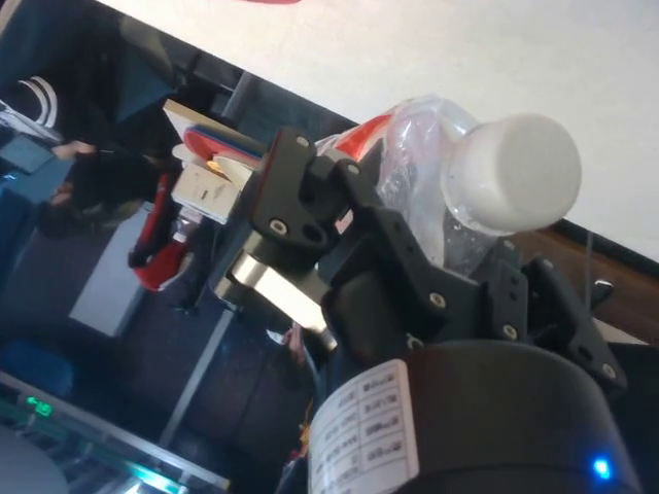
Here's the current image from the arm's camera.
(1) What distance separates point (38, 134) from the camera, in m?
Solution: 2.845 metres.
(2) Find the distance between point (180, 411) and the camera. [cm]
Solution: 495.9 centimetres.
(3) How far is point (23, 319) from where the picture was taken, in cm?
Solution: 474.3 centimetres.
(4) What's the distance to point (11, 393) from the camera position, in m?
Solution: 4.413 metres.
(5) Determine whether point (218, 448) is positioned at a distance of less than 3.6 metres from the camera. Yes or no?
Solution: No.
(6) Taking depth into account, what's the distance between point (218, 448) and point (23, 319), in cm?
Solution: 177.9 centimetres.
